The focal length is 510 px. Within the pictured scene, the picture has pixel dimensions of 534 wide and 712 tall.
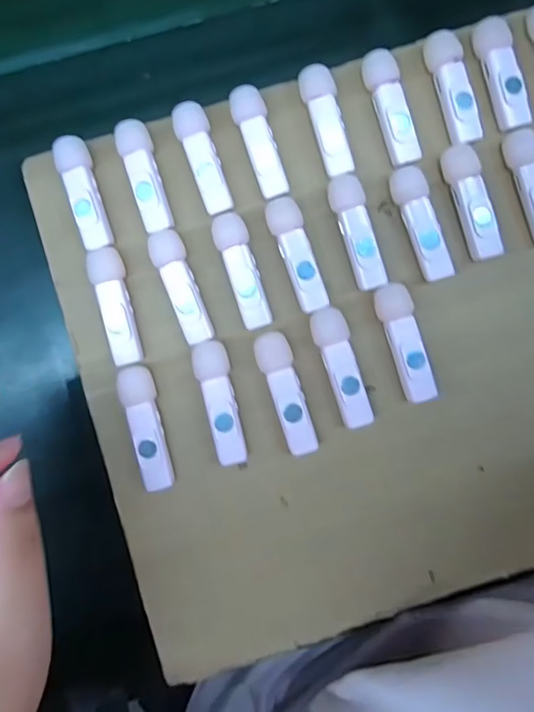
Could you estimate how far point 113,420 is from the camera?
293 millimetres

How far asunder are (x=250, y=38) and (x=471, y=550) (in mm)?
350

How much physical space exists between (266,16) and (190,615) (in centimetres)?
38.1

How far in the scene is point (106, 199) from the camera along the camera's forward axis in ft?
0.90

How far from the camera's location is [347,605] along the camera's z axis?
0.31 metres

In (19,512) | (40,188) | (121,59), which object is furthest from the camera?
(121,59)

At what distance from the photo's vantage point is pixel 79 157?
0.26m

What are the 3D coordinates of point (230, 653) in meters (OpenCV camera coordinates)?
(-0.021, 0.149, 0.298)

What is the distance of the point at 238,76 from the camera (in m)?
0.33

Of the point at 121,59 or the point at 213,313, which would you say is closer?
the point at 213,313

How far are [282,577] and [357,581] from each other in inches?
1.56

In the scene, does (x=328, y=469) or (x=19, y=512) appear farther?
(x=328, y=469)

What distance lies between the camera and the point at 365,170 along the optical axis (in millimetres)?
293

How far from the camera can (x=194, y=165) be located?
266mm

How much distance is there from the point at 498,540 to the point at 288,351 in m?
0.15

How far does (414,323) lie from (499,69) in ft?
0.50

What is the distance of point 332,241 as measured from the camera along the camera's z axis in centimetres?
29.3

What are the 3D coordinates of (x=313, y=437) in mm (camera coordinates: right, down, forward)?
(23, 40, 286)

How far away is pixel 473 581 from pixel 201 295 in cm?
21.0

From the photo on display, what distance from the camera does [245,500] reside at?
29.8 centimetres

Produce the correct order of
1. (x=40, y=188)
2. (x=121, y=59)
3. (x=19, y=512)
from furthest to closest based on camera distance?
(x=121, y=59), (x=40, y=188), (x=19, y=512)

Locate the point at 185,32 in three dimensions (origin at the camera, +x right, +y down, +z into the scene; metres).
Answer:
(-0.058, -0.232, 0.326)
